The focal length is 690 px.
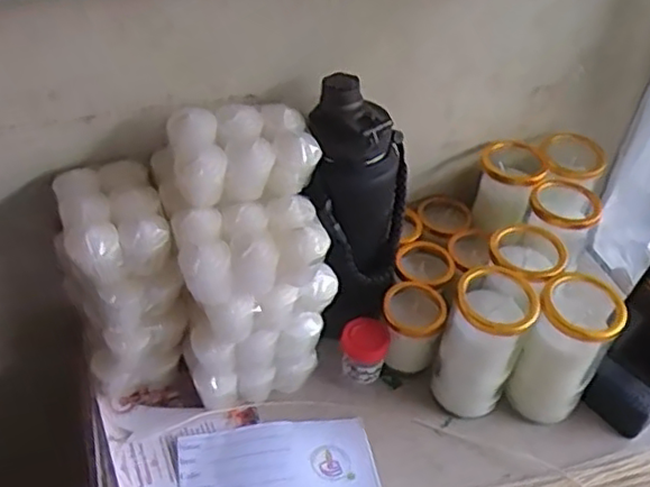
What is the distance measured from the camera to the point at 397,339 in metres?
0.654

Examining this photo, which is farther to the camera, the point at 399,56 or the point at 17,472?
the point at 17,472

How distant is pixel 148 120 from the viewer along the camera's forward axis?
1.974ft

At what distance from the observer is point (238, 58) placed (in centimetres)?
58.7

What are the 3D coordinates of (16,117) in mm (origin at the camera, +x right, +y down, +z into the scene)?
(-247, -101, 552)

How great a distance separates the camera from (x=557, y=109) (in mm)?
771

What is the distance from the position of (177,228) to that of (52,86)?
0.488ft

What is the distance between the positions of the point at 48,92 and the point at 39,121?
3.1 centimetres

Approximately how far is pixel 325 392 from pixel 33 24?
407 millimetres

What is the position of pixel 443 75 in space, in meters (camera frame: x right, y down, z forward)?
(0.118, -0.166, 0.684)

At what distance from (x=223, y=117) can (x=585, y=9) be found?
38.3cm

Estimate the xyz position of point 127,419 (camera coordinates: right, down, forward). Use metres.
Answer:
(-0.182, 0.162, 0.637)

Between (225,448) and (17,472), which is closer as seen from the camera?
(225,448)

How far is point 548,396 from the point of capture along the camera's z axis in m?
0.635

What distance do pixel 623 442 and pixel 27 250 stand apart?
23.26 inches

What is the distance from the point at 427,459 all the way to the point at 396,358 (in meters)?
0.098

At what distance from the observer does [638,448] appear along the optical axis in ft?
2.114

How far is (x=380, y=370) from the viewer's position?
68.3 cm

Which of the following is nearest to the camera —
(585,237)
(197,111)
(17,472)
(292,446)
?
(197,111)

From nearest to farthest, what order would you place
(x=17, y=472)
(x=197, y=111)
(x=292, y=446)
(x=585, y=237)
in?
(x=197, y=111) → (x=292, y=446) → (x=585, y=237) → (x=17, y=472)

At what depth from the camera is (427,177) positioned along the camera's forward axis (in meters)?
0.777

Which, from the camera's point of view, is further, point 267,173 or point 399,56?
point 399,56

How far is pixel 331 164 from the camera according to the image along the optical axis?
0.590m
